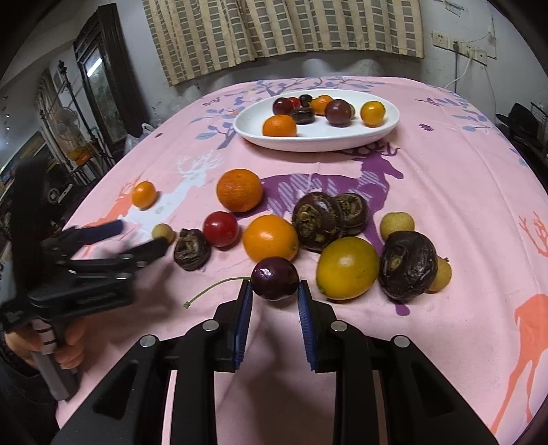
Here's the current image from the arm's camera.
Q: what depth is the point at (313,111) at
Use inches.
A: approx. 11.2 in
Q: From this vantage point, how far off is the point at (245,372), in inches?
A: approx. 4.3 in
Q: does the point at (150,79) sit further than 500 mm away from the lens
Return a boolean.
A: true
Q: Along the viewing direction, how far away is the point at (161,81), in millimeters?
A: approx. 1041 mm
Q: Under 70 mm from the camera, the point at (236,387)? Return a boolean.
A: false
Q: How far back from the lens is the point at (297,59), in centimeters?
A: approx. 78.9 cm
